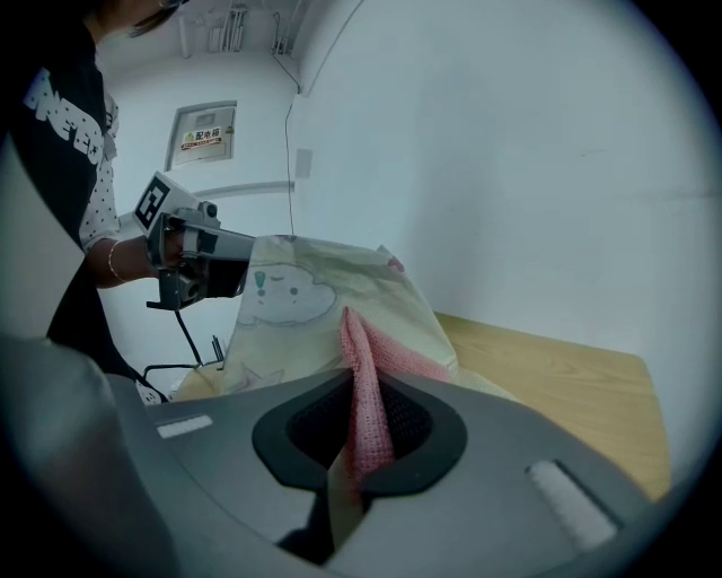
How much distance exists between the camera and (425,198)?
0.381 m

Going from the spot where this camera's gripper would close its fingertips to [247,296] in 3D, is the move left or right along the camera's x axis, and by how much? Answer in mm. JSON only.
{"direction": "left", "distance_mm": 102}

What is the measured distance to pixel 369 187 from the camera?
54.9cm

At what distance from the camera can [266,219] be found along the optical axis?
0.973m

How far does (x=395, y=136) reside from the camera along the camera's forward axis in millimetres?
395

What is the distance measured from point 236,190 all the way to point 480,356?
1.357 metres

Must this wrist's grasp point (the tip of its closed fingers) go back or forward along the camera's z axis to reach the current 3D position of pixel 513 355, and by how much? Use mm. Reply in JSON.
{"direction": "forward", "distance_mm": 99}

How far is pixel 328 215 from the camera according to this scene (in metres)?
0.872

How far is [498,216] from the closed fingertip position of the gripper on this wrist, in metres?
0.347

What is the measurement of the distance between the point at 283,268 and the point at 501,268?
35.9 centimetres

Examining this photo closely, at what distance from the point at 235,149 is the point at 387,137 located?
1.056 meters

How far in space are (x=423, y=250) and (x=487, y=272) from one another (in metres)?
0.172

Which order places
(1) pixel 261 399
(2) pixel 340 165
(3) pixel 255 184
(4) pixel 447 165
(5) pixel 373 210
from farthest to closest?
(3) pixel 255 184 > (2) pixel 340 165 > (5) pixel 373 210 > (4) pixel 447 165 > (1) pixel 261 399

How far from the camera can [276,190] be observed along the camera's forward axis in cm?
95.4

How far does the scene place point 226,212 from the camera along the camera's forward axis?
84.0cm

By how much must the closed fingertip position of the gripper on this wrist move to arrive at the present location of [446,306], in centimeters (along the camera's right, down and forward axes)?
(21.4, -0.1, 29.6)

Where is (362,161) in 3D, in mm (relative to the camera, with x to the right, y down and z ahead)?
(-4, -453, 542)

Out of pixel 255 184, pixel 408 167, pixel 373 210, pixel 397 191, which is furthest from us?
pixel 255 184

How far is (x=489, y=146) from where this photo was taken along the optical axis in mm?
222

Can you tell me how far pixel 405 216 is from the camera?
0.450m

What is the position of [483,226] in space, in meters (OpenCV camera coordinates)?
(0.235, -0.117, 0.285)

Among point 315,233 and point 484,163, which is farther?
point 315,233

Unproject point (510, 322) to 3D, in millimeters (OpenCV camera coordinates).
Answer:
(287, 71, 270)

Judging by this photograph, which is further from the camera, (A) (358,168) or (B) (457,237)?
(A) (358,168)

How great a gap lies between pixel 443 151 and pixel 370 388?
452mm

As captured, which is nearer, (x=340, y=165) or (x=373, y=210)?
(x=373, y=210)

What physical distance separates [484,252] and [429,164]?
0.802 ft
